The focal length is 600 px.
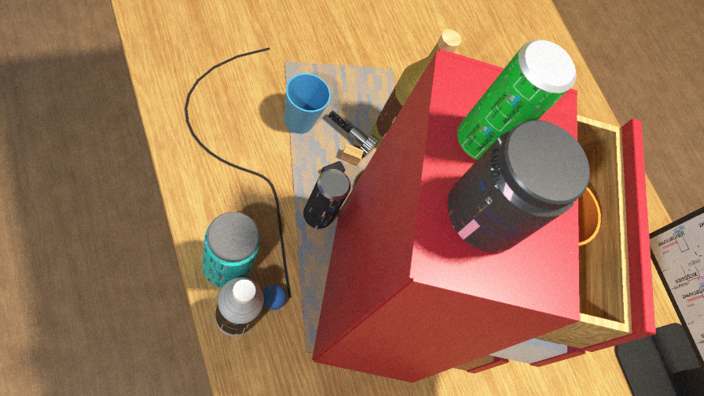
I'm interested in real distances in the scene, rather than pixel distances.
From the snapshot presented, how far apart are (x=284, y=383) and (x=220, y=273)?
200mm

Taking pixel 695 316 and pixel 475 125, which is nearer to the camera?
pixel 475 125

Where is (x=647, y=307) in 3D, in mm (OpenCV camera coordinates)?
(292, 108, 593)

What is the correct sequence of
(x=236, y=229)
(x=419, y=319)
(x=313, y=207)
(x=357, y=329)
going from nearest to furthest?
(x=419, y=319) → (x=357, y=329) → (x=236, y=229) → (x=313, y=207)

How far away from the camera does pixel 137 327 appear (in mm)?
1758

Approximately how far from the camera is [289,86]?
1.036 meters

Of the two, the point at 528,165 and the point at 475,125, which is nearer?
the point at 528,165

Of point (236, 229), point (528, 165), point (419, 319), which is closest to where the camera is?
point (528, 165)

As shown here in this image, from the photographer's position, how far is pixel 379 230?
700 millimetres

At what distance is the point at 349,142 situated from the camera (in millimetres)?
1121

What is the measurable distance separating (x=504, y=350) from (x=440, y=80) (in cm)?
34.2

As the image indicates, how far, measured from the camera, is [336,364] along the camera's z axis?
36.62 inches

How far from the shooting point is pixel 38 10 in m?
2.091

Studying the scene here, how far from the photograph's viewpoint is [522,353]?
2.414ft

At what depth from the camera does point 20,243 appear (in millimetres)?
1770

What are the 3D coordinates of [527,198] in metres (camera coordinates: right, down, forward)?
(0.136, 0.000, 0.467)

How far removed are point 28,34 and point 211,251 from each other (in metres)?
1.636

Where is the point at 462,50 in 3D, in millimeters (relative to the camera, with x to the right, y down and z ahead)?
(236, -315, 1286)

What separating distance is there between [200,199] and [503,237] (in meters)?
0.619

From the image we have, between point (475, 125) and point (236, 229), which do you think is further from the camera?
point (236, 229)

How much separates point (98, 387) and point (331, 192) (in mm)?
1142

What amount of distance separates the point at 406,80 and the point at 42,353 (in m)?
1.335

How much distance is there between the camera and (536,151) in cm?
47.7
